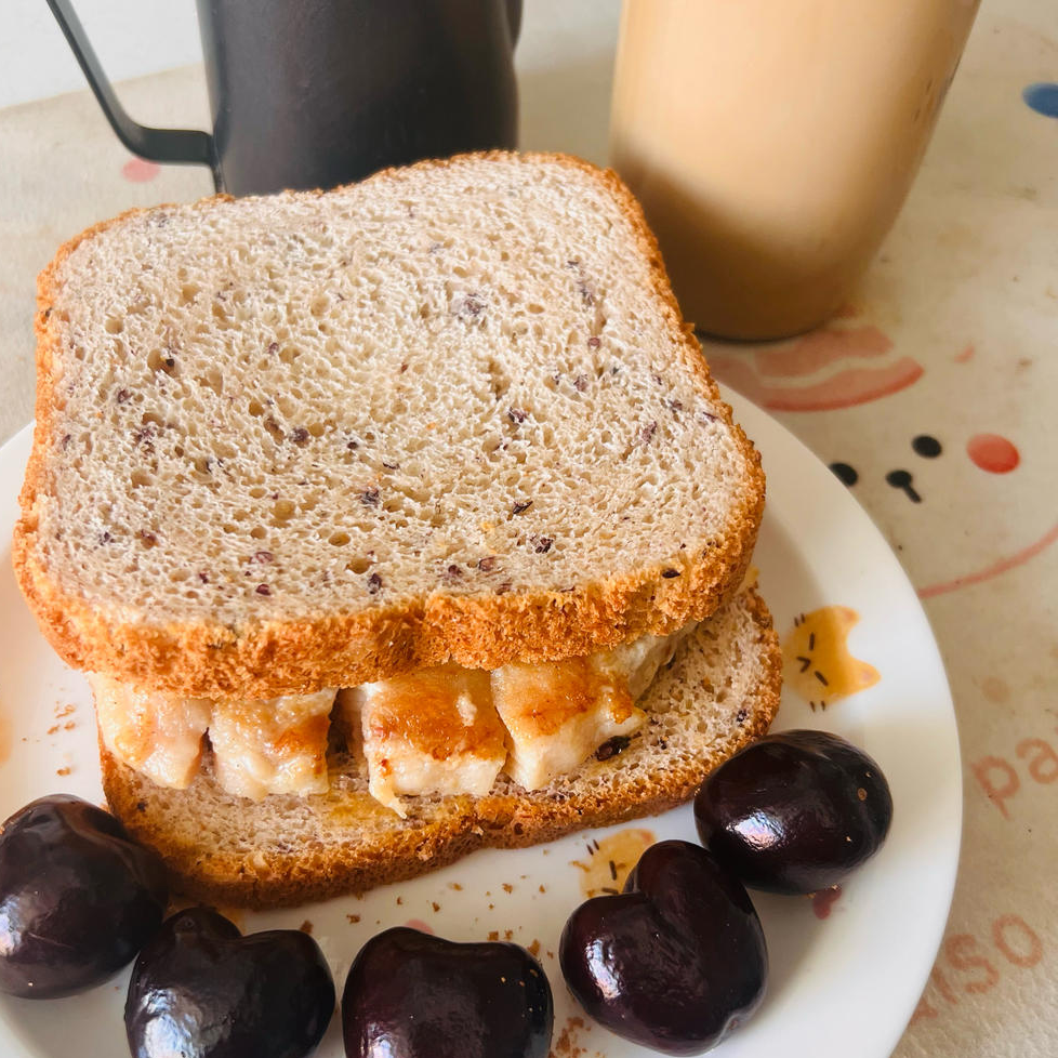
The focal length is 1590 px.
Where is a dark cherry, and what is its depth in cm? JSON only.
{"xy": [669, 952], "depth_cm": 22.6}
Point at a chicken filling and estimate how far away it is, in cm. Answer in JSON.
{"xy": [395, 726], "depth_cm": 25.1}
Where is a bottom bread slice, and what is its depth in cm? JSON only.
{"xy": [451, 828], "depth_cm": 25.5}
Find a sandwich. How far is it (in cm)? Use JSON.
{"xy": [388, 520], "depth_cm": 25.9}
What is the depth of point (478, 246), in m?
0.296
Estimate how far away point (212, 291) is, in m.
0.286
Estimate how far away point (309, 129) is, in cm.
30.7
